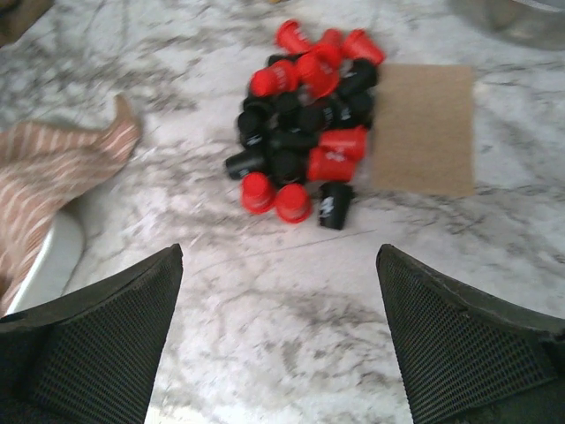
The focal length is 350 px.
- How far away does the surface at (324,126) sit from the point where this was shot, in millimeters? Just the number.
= 349
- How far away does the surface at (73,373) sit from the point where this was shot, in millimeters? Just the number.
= 72
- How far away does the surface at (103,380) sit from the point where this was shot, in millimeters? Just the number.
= 84
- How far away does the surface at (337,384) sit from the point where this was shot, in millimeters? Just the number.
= 308
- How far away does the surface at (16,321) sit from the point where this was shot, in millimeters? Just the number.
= 71
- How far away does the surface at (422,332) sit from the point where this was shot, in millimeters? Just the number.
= 101
